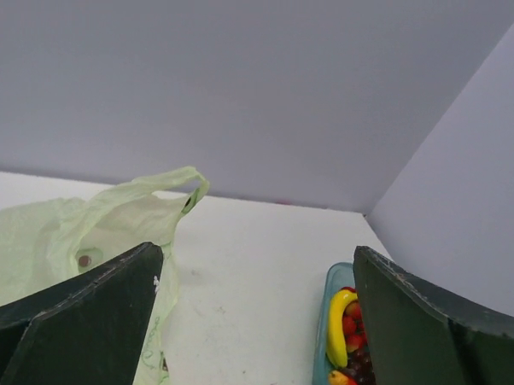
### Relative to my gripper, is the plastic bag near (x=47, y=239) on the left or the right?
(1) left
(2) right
(1) left

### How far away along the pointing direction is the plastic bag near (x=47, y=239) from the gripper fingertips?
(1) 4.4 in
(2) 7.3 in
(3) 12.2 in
(2) 7.3 in

